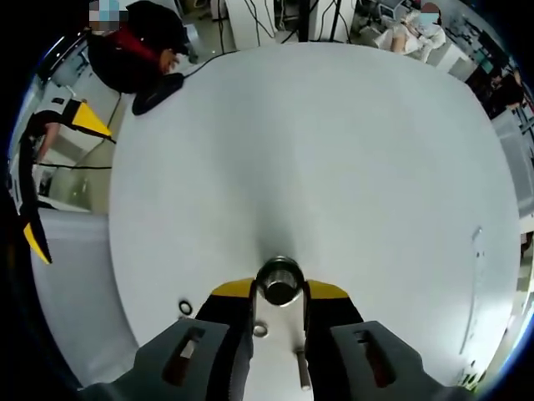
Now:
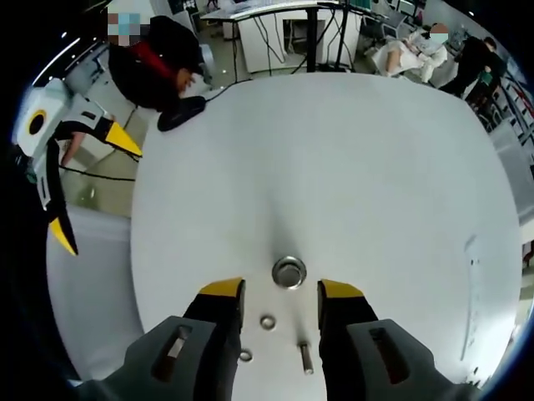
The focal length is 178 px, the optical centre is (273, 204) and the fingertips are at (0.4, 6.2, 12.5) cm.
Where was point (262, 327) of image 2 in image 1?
[254, 334]
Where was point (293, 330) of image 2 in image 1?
[288, 336]
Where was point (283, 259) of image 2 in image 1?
[273, 258]
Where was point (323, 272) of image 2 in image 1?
[320, 272]
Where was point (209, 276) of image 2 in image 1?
[198, 280]
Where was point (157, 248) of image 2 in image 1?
[135, 248]
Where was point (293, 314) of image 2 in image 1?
[287, 319]
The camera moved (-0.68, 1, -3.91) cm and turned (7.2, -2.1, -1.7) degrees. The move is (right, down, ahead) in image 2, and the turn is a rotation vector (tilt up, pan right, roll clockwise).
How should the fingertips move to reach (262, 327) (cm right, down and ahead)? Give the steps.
Match in image 1: (254, 334)
Lens distortion: too large to triangulate
Depth ≈ 17.5 cm
Right of the camera ≈ -1.3 cm
Down from the camera ≈ 14.7 cm
From the fingertips = (right, down, depth) − fingertips = (-1.3, 14.7, 17.5) − (0.4, 6.2, 12.5) = (-1.7, 8.5, 5.0) cm
Would closing now pinch that exact spot? no
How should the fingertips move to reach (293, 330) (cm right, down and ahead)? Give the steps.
Match in image 1: (288, 336)
Lens distortion: too large to triangulate
Depth ≈ 17.1 cm
Right of the camera ≈ 2.4 cm
Down from the camera ≈ 14.9 cm
From the fingertips = (right, down, depth) − fingertips = (2.4, 14.9, 17.1) − (0.4, 6.2, 12.5) = (2.0, 8.7, 4.6) cm
Would closing now pinch that exact spot? no
